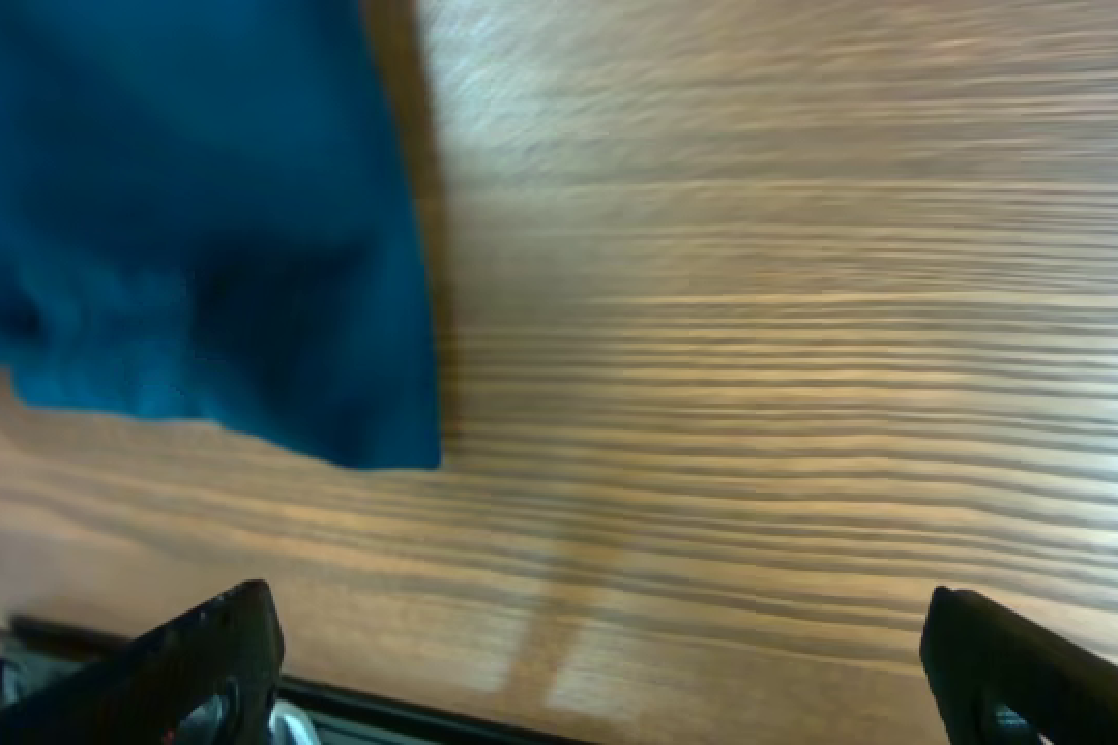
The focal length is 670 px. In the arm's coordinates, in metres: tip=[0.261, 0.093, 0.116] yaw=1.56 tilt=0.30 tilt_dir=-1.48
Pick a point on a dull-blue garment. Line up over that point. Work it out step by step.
Dull-blue garment: pixel (193, 270)
Going straight down, the gripper lands at: (743, 306)
Gap right in the picture ≈ -0.221 m
Gap up in the picture ≈ -0.010 m (as if seen from straight overhead; perspective puts the point's pixel above the landing spot)
Picture right, in the arm's axes = (cos(yaw), sin(yaw)) = (cos(1.56), sin(1.56)) = (0.011, 1.000)
Picture up, in the arm's axes = (-sin(yaw), cos(yaw)) = (-1.000, 0.011)
Move = gap right * picture right + gap up * picture up = -0.221 * (0.011, 1.000) + (-0.010) * (-1.000, 0.011) = (0.008, -0.221) m
New position = tip + move = (0.261, 0.093) + (0.008, -0.221) = (0.269, -0.128) m
Distance to move = sqrt(0.008^2 + (-0.221)^2) = 0.221 m
Lined up to begin with (within 0.02 m)? 0.221 >= 0.02, so no
